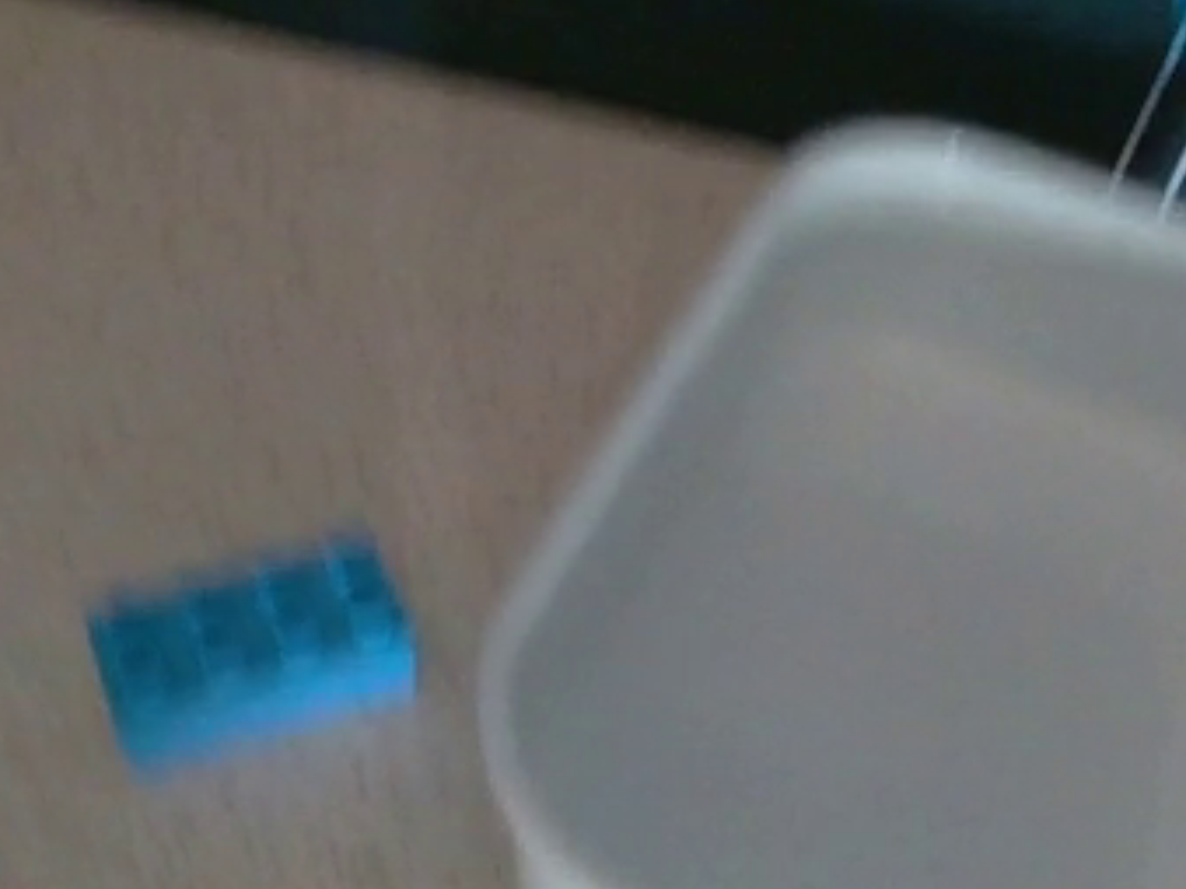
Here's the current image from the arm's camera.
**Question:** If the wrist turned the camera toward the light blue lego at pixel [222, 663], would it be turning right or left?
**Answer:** left

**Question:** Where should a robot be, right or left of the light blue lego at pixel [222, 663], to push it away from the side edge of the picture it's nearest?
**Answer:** left

